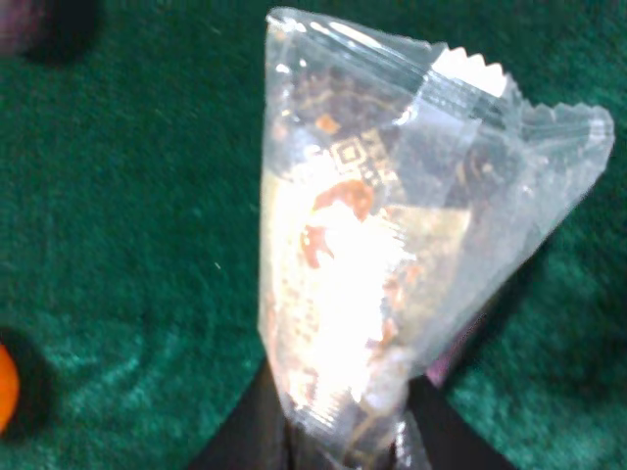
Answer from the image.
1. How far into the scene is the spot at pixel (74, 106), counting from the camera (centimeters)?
31.5
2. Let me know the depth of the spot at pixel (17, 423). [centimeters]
35.4
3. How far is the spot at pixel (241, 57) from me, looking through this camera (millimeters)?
296
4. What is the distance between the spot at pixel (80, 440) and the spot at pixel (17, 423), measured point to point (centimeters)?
4.1
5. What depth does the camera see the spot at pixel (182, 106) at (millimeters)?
305
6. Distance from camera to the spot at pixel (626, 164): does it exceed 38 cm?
Nope
